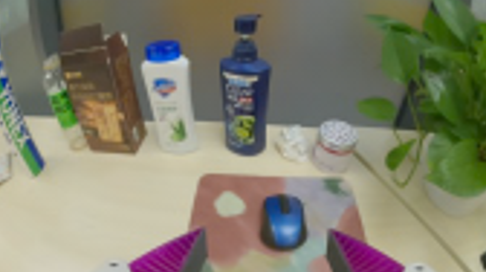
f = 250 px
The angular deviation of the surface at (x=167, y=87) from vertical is 1°.
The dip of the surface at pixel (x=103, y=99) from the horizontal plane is 90°.
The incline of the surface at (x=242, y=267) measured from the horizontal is 1°.
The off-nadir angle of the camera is 50°.
